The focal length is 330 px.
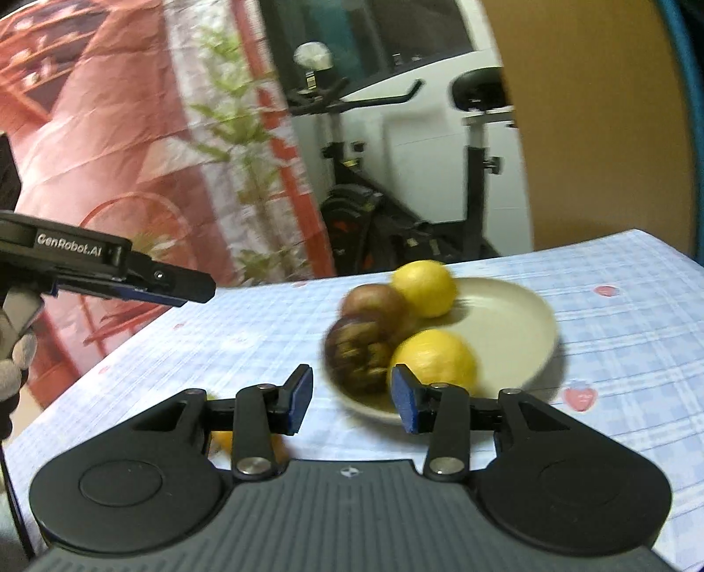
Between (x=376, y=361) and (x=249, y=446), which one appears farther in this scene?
(x=376, y=361)

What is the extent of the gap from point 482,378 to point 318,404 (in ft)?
0.424

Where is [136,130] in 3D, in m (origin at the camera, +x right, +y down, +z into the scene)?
(-0.636, -0.490, 0.752)

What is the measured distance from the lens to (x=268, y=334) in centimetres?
39.7

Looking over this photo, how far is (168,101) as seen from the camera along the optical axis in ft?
2.618

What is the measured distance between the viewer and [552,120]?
0.386 meters

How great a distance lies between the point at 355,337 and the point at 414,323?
85 mm

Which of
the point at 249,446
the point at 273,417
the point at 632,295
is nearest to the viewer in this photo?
the point at 249,446

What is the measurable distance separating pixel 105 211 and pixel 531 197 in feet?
3.412

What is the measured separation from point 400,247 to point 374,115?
2.002ft

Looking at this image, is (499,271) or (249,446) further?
(499,271)

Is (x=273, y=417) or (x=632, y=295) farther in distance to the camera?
(x=632, y=295)

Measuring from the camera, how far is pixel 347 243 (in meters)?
1.314

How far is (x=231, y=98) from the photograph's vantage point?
0.935 meters

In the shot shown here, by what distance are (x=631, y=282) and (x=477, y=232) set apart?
692 mm

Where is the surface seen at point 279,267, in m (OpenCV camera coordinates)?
(-0.245, -0.092, 1.159)

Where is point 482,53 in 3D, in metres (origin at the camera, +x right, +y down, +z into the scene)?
(0.454, -0.814, 0.837)

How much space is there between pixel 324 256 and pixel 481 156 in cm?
70.1

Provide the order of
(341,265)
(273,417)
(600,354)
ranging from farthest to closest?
(341,265)
(600,354)
(273,417)

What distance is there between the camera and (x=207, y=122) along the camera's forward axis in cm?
90.1

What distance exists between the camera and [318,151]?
1510 mm

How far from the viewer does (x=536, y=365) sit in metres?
0.194

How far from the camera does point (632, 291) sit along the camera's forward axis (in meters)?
0.246
